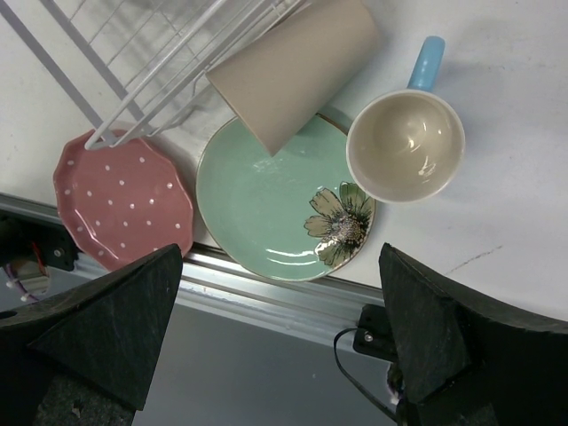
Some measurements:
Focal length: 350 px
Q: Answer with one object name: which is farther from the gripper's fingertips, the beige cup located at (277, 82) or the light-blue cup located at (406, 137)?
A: The light-blue cup.
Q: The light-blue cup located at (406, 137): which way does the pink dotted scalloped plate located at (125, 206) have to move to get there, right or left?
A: Right.
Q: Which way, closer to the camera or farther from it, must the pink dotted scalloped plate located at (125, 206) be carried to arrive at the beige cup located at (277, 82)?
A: Closer.
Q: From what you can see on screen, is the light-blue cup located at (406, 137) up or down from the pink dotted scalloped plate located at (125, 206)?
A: Up.
